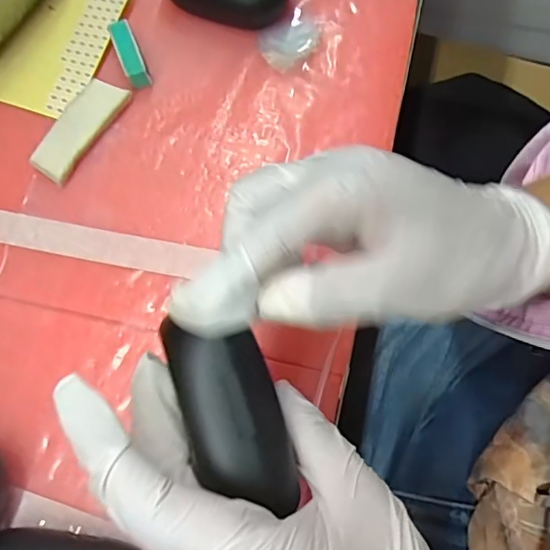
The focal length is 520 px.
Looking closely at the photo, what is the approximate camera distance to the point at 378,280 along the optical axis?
0.173 m

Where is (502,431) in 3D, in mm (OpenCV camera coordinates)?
(119, 82, 271)

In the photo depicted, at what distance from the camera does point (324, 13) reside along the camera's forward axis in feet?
1.129

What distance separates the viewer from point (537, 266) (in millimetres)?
203

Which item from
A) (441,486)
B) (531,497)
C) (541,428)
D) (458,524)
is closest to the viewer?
(531,497)

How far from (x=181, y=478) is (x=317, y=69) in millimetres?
264

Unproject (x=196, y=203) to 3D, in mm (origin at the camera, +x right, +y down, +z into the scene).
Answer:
(-46, -42, 306)

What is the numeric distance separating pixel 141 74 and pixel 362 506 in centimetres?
26.9

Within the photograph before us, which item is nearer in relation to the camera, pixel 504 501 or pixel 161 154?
pixel 504 501

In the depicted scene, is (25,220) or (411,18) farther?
(411,18)

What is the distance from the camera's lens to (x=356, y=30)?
34.2cm

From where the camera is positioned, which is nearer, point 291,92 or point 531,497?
point 531,497

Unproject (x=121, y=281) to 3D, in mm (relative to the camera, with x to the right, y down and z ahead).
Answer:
(-86, 4, 291)

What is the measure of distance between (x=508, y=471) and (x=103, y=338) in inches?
8.52

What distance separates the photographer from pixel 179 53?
0.334 meters

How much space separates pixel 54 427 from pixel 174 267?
10.4 cm

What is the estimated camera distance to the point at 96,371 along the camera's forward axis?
27.7 centimetres

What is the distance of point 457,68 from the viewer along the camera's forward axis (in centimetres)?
59.4

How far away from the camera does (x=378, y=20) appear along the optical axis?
0.346m

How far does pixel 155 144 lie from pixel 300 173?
0.506ft

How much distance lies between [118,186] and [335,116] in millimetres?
138

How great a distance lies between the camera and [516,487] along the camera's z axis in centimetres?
24.0

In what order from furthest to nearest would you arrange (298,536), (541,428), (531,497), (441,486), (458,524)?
1. (441,486)
2. (458,524)
3. (541,428)
4. (531,497)
5. (298,536)
